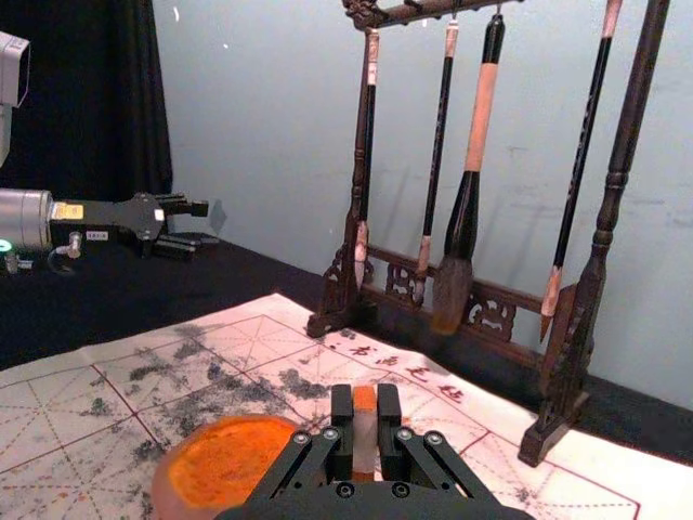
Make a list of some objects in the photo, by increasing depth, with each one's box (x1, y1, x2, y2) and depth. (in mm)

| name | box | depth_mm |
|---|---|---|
| orange dish | [153, 416, 296, 520] | 268 |
| calligraphy brush | [540, 0, 622, 341] | 314 |
| calligraphy brush | [431, 12, 505, 335] | 357 |
| dark wooden brush stand | [308, 0, 669, 466] | 365 |
| black curtain | [0, 0, 172, 200] | 919 |

